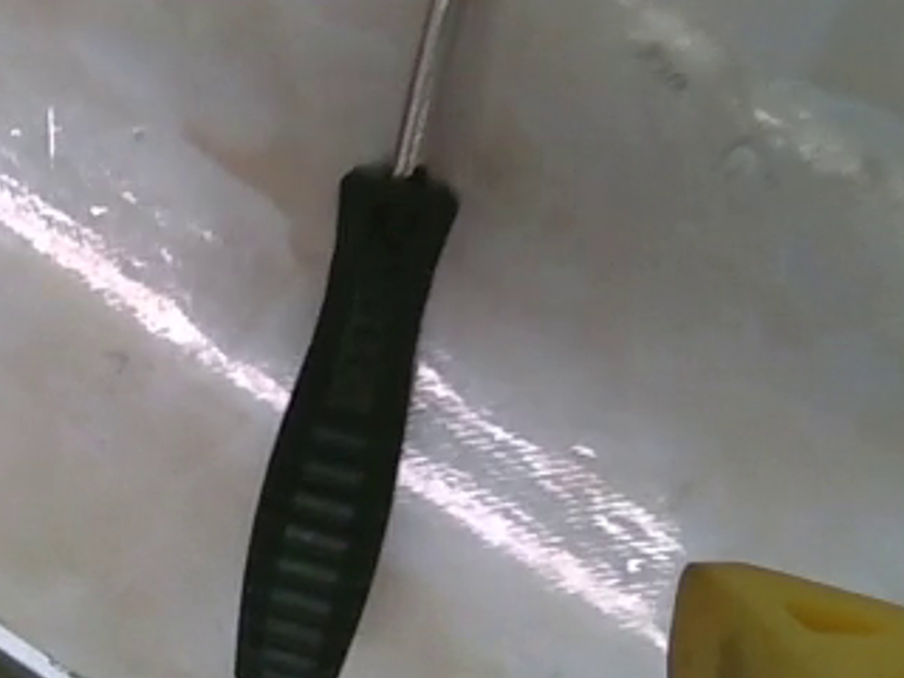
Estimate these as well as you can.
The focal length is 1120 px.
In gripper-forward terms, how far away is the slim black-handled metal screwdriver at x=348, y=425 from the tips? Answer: 5.0 cm ahead.
